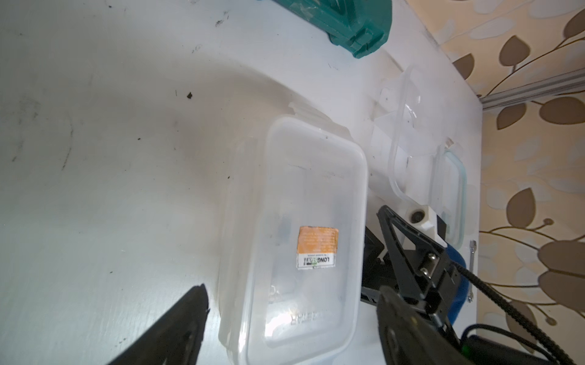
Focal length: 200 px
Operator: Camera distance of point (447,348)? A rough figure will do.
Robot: 61 millimeters
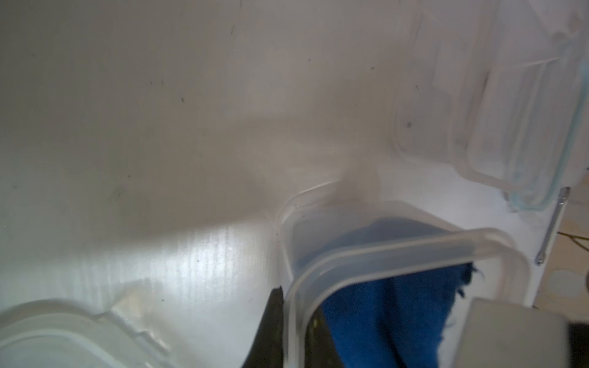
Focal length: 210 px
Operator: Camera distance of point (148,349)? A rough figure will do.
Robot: 117 millimeters
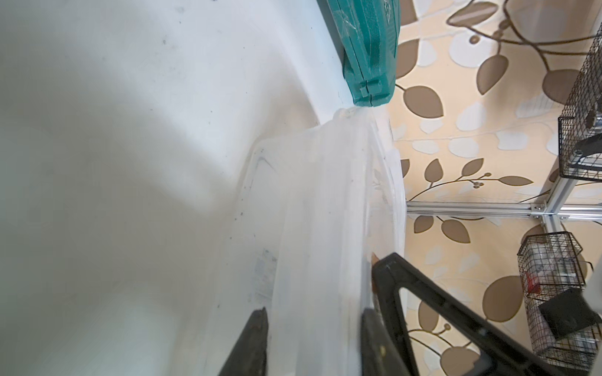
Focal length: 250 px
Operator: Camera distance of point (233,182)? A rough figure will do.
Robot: 154 millimeters
